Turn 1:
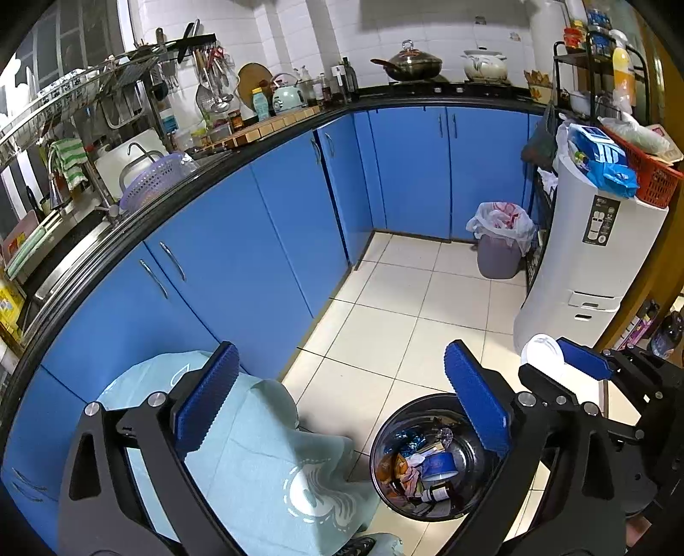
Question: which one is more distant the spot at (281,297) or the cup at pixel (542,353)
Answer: The spot at (281,297).

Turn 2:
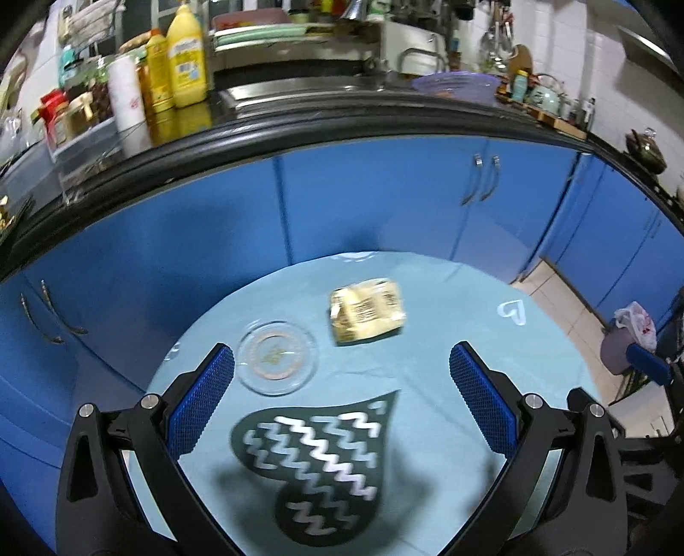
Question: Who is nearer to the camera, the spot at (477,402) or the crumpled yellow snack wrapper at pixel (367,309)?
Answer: The spot at (477,402).

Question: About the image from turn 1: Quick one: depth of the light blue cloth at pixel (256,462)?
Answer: 23.2 centimeters.

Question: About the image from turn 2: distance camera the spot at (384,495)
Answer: 15.8 centimeters.

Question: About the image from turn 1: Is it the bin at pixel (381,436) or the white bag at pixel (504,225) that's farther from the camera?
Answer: The white bag.

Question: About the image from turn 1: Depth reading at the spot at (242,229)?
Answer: 69.2 centimeters.

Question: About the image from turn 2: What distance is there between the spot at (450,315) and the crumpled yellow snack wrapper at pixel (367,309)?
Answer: 10.7 centimeters.

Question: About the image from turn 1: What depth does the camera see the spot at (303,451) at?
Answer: 26.0 centimeters.

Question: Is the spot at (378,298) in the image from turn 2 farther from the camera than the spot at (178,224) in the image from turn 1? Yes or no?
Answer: No.

